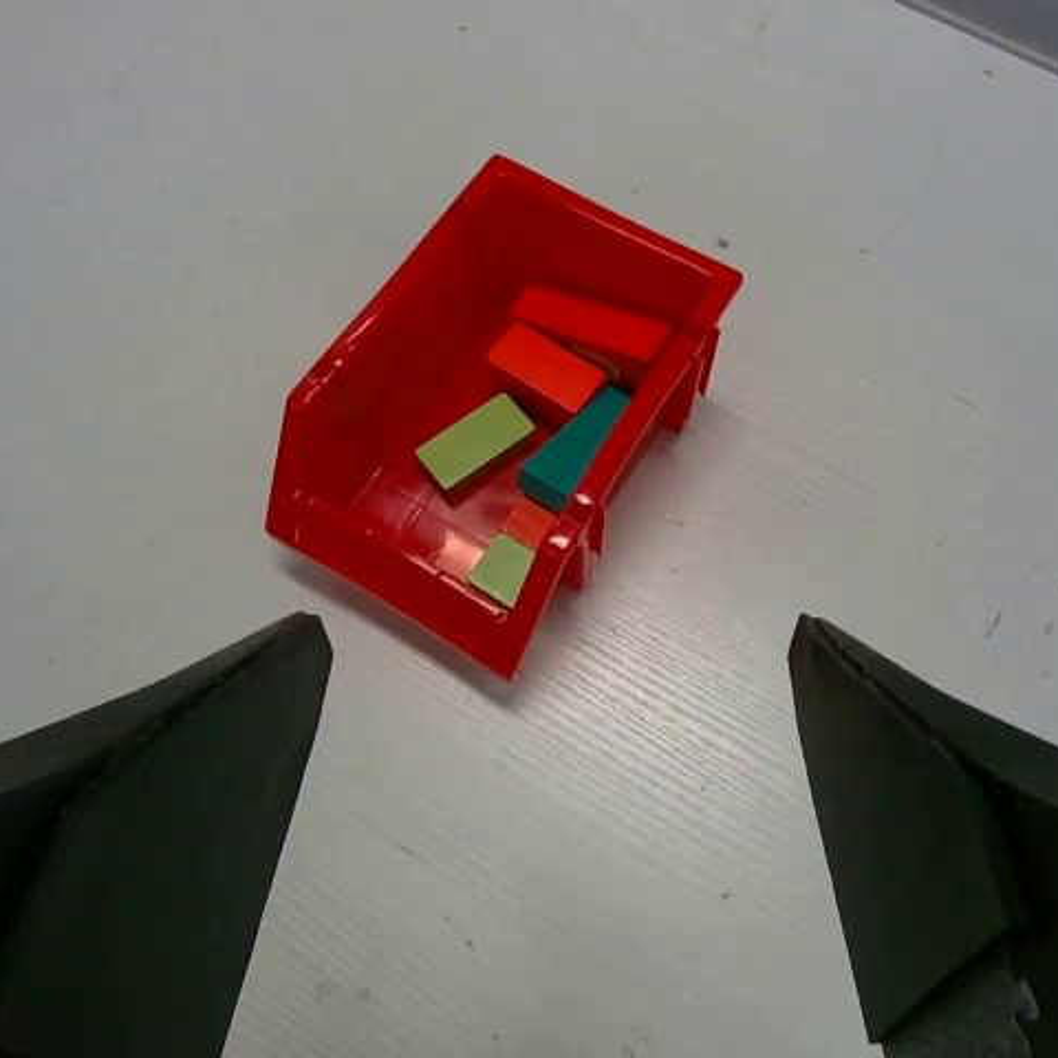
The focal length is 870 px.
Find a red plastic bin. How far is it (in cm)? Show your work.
Location: (380, 331)
Edges: (370, 592), (614, 215)
Span in pixels = √((614 - 370)² + (592 - 215)²) = 449 px
Physical span ≈ 18.1 cm
Distance = focal length · physical span / span in pixels = 870 · 18.1 / 449 = 35.1 cm
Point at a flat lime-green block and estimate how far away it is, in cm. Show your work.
Location: (474, 444)
Edges: (431, 474), (521, 409)
Span in pixels = √((521 - 431)² + (474 - 409)²) = 111 px
Physical span ≈ 4.9 cm
Distance = focal length · physical span / span in pixels = 870 · 4.9 / 111 = 38.4 cm
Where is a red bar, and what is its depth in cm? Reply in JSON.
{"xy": [589, 325], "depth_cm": 38.1}
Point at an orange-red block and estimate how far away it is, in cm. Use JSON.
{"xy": [543, 371], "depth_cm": 38.2}
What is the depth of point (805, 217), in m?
0.452
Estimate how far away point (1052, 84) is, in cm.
49.1
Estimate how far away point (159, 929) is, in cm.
9.5
